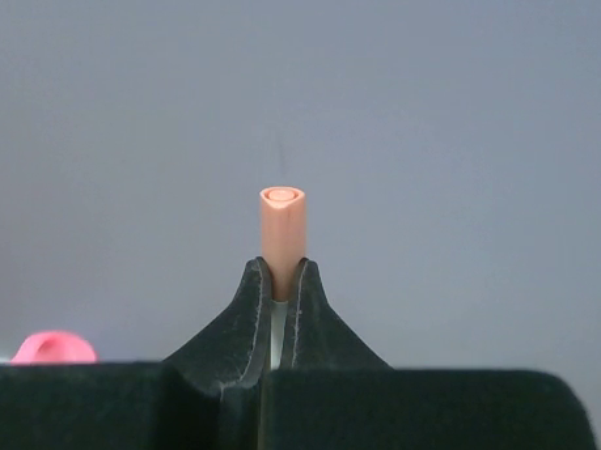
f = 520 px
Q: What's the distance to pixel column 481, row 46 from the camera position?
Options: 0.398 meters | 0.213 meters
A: 0.213 meters
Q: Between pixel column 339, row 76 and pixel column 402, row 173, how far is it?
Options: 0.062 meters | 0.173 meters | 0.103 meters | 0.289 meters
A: 0.062 meters
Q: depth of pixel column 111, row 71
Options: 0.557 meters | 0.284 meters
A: 0.284 meters
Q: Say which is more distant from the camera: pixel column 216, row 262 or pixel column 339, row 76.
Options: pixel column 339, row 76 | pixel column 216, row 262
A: pixel column 216, row 262
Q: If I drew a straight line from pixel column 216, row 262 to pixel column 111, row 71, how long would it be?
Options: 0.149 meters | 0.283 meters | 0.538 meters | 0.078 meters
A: 0.149 meters
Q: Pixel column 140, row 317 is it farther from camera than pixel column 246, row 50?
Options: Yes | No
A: Yes
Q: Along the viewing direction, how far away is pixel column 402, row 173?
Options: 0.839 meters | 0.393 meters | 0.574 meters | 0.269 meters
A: 0.269 meters
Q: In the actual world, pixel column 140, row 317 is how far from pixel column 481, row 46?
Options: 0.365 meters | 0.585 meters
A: 0.365 meters
